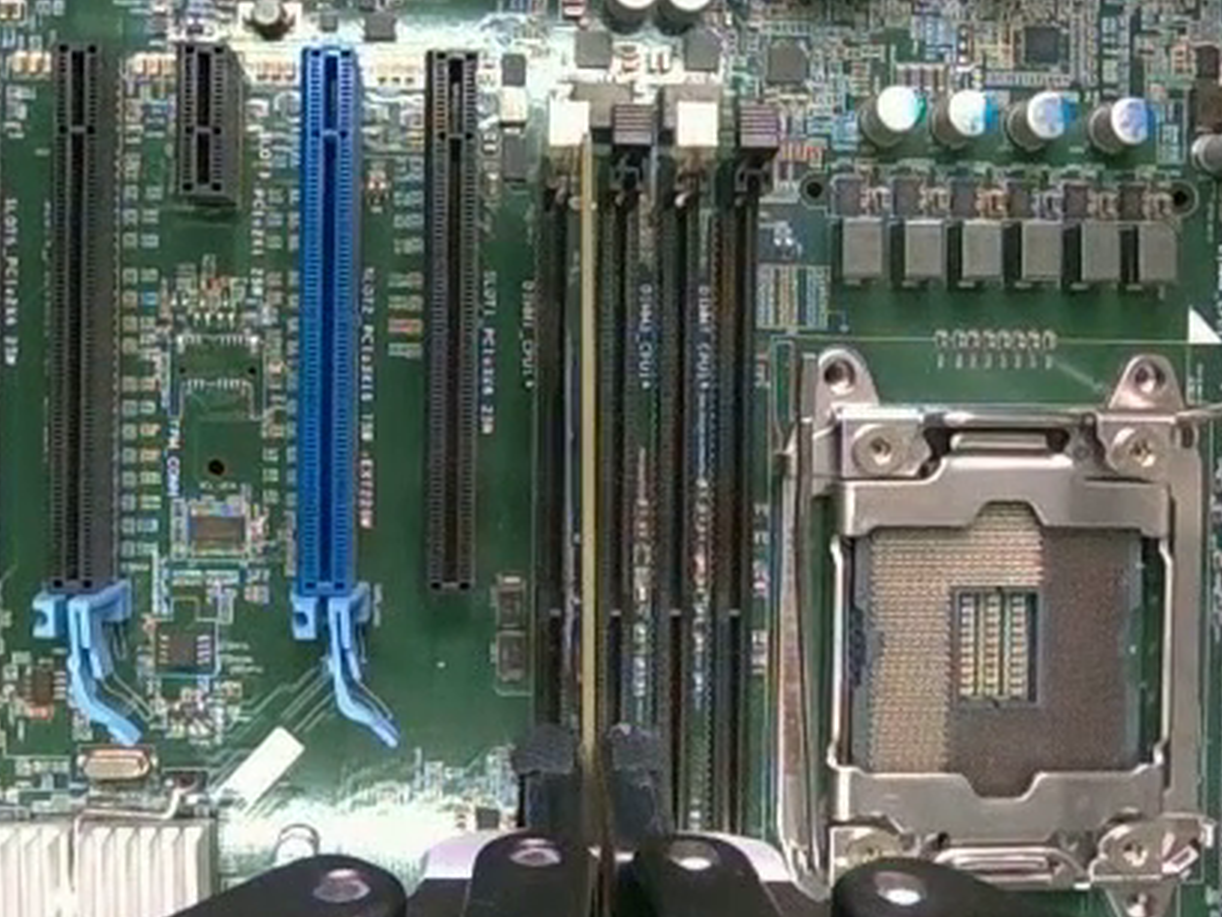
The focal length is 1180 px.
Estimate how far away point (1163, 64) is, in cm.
20.8
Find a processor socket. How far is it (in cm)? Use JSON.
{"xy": [999, 646], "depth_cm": 20.5}
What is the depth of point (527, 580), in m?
0.203
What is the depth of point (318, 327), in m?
0.194
